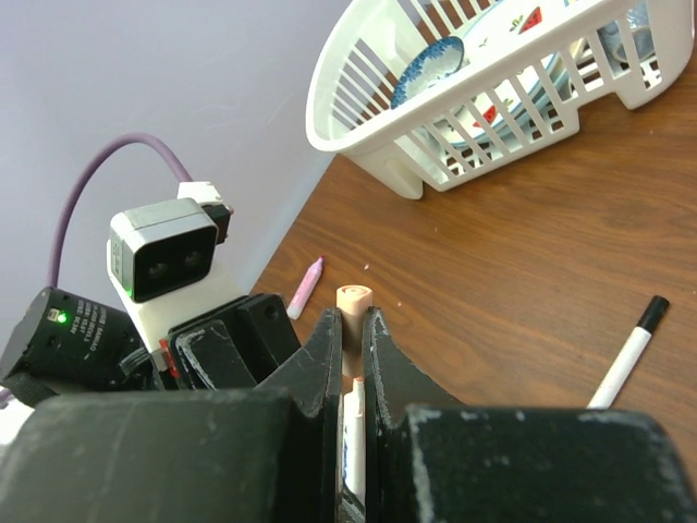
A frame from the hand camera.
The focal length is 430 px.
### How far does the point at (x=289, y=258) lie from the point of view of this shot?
28.0in

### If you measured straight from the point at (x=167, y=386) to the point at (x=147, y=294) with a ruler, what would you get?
1.9in

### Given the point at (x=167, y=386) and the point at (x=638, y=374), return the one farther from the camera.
the point at (x=638, y=374)

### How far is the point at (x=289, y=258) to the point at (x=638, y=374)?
20.3in

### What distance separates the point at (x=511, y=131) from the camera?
18.8in

